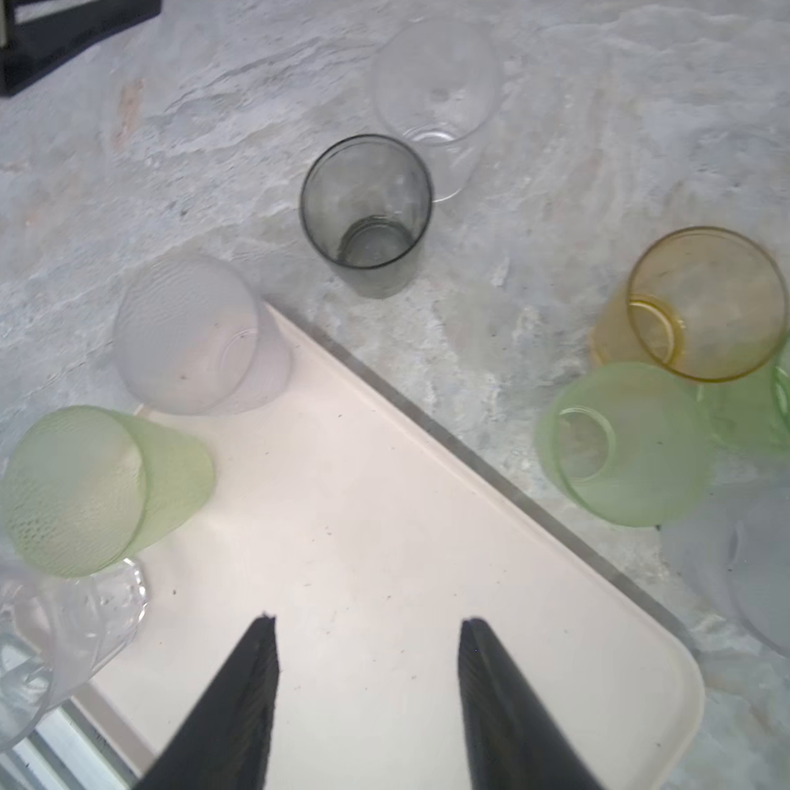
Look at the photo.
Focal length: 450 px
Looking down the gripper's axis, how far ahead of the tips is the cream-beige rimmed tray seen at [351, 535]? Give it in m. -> 0.164 m.
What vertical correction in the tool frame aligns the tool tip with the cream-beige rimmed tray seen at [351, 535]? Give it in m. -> 0.131 m down.
